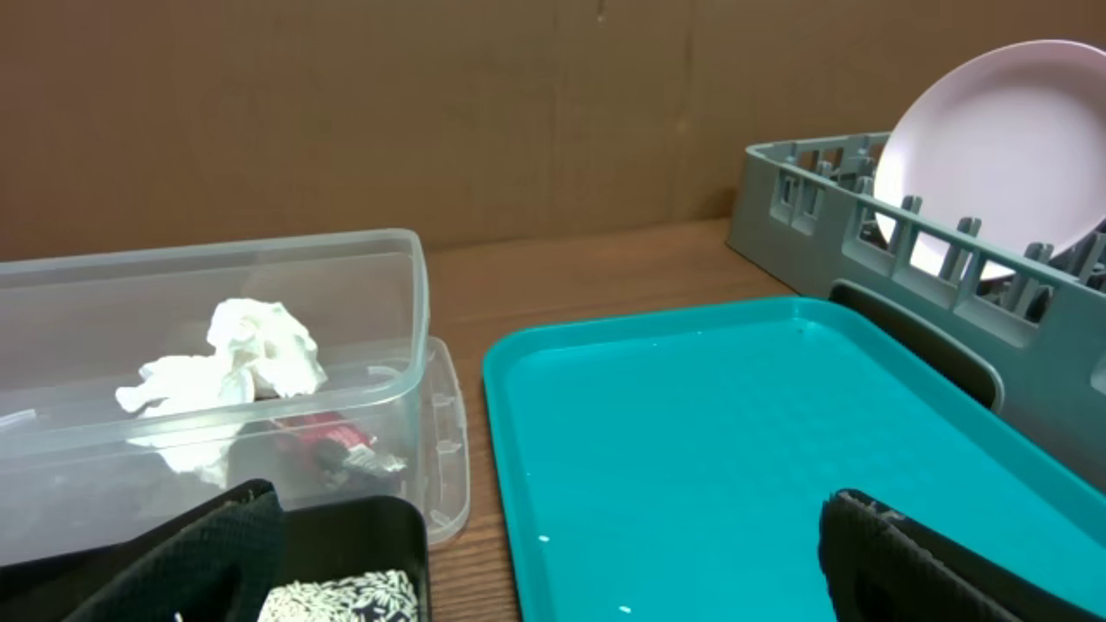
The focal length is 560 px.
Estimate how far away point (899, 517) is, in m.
0.08
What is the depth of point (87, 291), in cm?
35.1
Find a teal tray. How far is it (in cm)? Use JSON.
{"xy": [688, 420], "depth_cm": 36.2}
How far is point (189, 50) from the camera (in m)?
0.48
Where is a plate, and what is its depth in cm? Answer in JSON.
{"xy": [996, 145], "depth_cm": 44.5}
